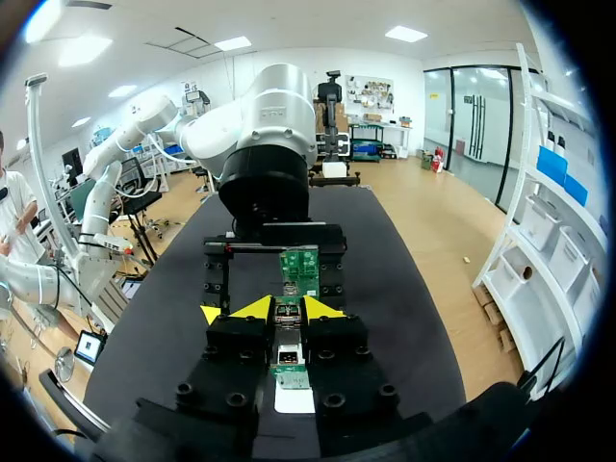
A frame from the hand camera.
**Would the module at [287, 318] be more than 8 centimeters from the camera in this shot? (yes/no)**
Yes

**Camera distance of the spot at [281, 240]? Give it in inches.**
Approximately 6.8 inches

